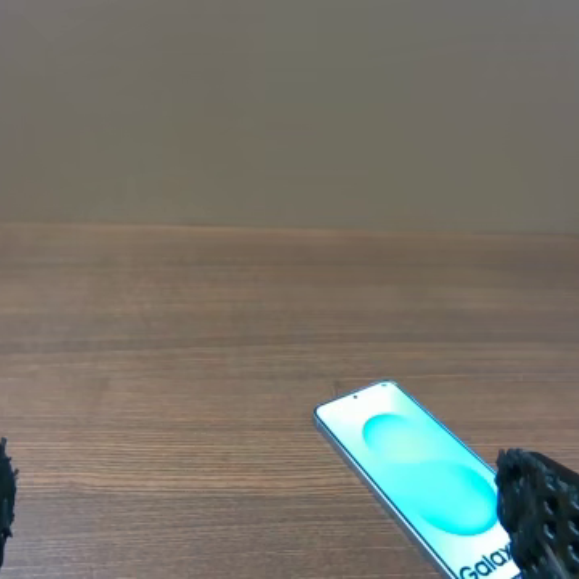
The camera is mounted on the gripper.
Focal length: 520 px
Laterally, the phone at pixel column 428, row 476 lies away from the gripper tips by 0.096 m right.
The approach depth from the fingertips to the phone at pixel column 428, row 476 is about 0.157 m.
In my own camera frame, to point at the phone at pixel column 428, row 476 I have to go down.
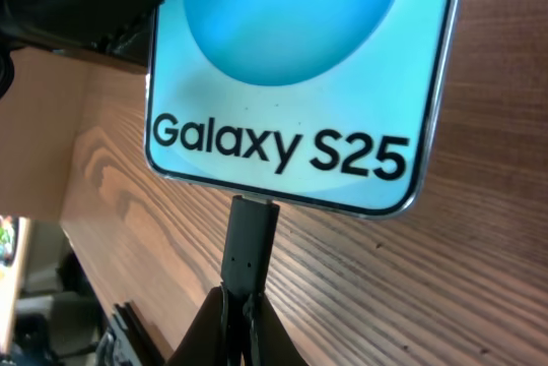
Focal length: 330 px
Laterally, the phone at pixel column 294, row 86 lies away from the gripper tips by 0.013 m right.
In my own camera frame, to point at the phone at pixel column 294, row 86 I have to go up.
